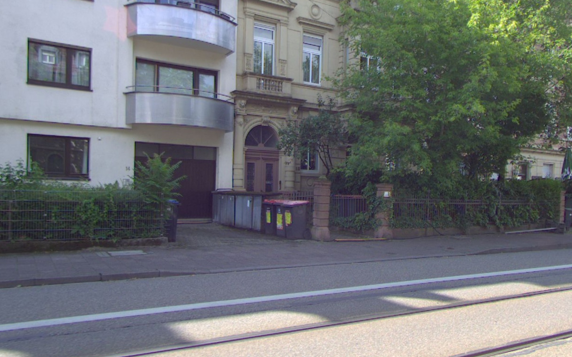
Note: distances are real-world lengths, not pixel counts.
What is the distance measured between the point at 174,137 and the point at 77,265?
374 inches

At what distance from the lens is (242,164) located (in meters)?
19.0

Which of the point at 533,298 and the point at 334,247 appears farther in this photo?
the point at 334,247

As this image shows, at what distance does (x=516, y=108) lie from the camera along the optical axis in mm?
17211

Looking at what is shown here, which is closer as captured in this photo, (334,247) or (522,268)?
(522,268)

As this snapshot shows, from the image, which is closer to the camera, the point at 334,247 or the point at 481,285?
the point at 481,285

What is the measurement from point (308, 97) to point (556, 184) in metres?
11.0

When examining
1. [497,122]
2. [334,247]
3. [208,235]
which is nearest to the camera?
[334,247]

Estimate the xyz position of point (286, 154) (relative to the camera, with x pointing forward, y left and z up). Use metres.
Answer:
(19.54, 0.00, 0.96)

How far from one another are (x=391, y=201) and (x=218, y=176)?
675 centimetres

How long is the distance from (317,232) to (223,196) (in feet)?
15.9

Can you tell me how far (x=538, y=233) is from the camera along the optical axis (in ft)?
56.1

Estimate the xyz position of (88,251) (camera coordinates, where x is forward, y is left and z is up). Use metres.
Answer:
(9.59, 4.19, -1.48)

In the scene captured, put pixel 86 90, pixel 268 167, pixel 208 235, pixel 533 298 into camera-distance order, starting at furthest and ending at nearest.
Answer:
pixel 268 167 > pixel 86 90 > pixel 208 235 > pixel 533 298

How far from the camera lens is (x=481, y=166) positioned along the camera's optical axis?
1808cm

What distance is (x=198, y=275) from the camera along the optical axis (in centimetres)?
798

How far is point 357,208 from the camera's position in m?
15.8

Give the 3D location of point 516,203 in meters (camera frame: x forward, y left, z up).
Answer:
(18.81, -9.25, -0.98)

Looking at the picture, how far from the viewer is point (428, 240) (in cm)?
1384

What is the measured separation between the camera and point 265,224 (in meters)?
14.2

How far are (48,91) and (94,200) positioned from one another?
6.25 m

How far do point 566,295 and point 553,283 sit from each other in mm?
1179

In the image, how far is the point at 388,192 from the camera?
15046mm
